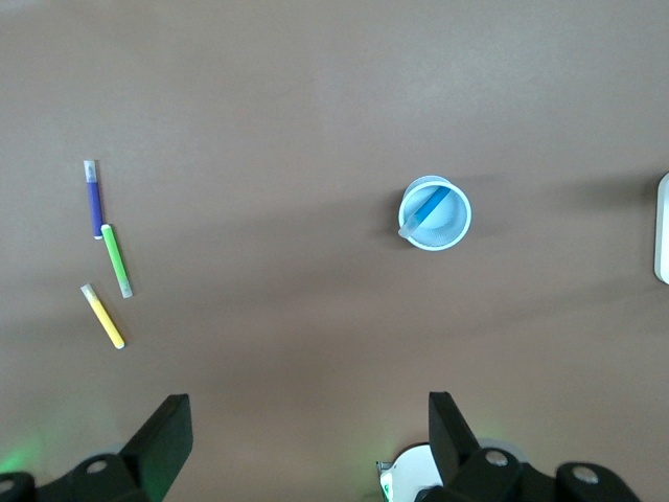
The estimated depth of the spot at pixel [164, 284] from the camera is 71 cm.
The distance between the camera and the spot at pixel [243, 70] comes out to 59 cm.
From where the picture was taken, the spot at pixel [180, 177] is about 65 cm away.
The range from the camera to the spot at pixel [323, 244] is 65 cm.
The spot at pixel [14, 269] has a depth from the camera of 74 cm.
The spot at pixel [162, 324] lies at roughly 73 cm from the camera.
